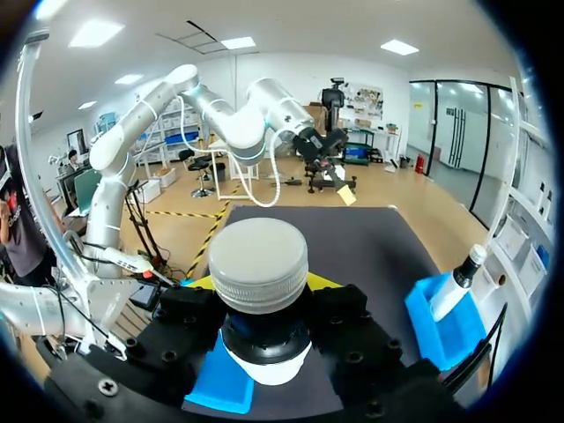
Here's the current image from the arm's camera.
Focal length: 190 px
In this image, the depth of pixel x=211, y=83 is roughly 345 cm.
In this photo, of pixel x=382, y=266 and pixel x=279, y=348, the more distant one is pixel x=382, y=266.
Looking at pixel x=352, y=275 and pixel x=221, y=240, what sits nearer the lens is pixel x=221, y=240.
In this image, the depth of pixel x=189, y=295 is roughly 8 cm.
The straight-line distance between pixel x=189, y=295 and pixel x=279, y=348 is 6 cm.
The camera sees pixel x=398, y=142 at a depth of 366 cm.
